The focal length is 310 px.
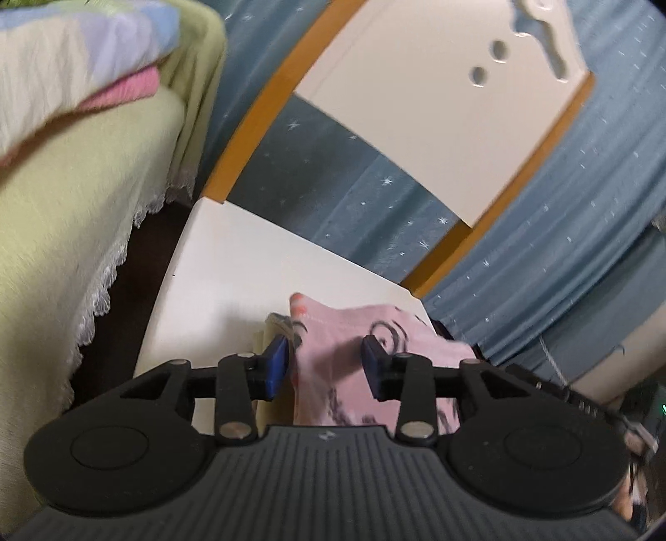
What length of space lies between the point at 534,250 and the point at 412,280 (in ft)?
3.223

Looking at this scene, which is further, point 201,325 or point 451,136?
point 451,136

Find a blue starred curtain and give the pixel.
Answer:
(562, 233)

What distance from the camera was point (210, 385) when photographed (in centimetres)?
9.0

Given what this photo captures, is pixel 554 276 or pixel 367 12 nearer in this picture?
pixel 367 12

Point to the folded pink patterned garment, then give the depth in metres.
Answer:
[341,366], 0.150 metres

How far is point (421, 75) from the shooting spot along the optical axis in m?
0.283

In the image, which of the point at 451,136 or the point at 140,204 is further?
the point at 140,204

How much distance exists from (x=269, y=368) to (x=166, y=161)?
0.514m

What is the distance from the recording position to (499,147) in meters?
0.358

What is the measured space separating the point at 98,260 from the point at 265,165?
0.544 metres

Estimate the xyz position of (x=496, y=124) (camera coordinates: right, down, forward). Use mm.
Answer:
(220, -190, 336)

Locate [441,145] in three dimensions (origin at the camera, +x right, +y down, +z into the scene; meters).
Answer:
(0.138, -0.151, 0.343)

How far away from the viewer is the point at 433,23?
24.4cm

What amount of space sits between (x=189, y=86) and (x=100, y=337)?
1.624 ft

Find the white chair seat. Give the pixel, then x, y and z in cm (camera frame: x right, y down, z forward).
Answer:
(233, 275), at (-8.2, 0.5, 26.3)

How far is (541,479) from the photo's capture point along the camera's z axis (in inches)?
1.52

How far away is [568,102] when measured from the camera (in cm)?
32.1

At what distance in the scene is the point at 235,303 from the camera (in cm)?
24.2

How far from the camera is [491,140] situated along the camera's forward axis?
35.0 centimetres
